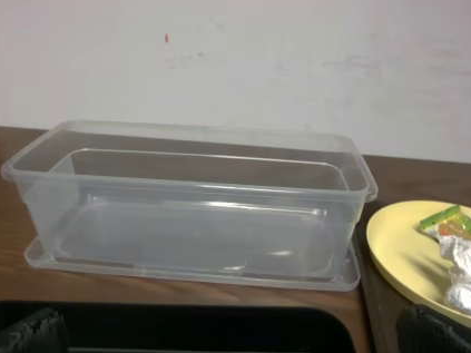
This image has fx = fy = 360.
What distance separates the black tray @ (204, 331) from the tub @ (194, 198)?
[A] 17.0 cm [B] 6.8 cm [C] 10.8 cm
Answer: C
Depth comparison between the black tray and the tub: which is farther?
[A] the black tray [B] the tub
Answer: B
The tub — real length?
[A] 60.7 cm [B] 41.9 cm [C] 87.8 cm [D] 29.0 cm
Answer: D
